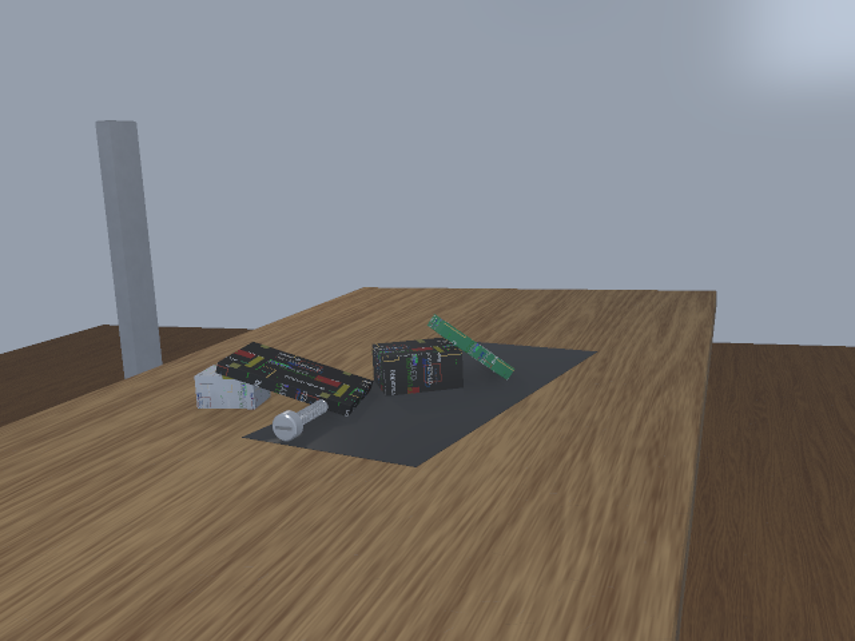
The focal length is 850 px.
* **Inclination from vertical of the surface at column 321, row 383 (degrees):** 72
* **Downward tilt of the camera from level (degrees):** 11
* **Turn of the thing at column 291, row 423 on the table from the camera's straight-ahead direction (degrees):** 23
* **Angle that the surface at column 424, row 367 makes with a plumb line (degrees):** 0
